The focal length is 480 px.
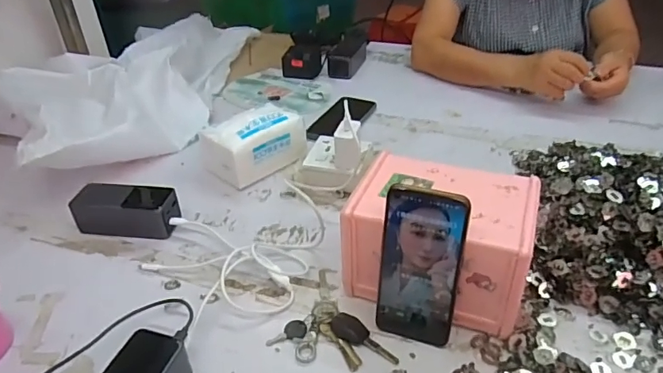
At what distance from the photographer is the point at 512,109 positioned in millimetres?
901

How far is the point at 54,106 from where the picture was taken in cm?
74.2

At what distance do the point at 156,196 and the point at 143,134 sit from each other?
0.204 meters

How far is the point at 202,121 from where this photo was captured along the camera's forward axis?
87.1 cm

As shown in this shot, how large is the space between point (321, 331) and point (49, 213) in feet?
1.523

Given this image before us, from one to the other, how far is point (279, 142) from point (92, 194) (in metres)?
0.270

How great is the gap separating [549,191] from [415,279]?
25.1 centimetres

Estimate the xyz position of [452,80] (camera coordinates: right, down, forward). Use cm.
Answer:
(25.2, -22.1, 100.6)

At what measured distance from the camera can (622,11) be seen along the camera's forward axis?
103.2cm

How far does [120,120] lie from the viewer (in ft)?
2.562

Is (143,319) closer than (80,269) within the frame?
Yes

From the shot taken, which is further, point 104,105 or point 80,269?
point 104,105

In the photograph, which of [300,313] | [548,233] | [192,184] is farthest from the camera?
[192,184]

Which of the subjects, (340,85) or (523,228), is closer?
(523,228)

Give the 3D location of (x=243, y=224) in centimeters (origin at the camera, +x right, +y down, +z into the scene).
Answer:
(-12.0, 5.3, 66.2)

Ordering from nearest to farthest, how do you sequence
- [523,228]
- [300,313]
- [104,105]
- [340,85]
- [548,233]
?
[523,228] → [300,313] → [548,233] → [104,105] → [340,85]

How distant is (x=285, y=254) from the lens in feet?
1.984

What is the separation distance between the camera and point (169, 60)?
0.899 meters

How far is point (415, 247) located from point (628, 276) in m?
0.249

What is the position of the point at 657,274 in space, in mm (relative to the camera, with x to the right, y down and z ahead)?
(347, 93, 513)

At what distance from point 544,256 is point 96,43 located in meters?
1.038

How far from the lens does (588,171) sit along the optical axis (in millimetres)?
598

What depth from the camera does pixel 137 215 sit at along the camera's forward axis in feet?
2.063
